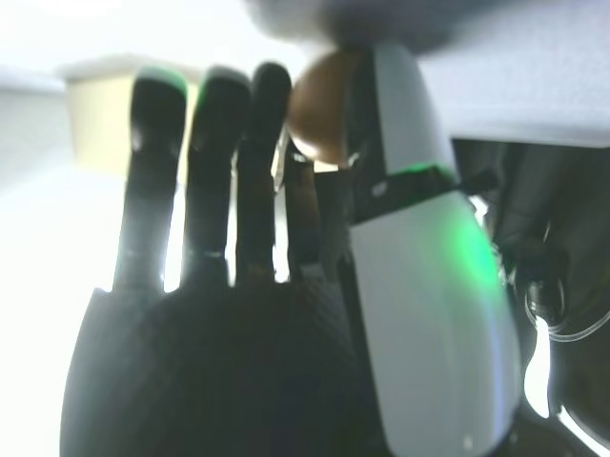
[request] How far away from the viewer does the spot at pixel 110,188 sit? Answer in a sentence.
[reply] The camera is separated from the spot at pixel 110,188 by 54.0cm.
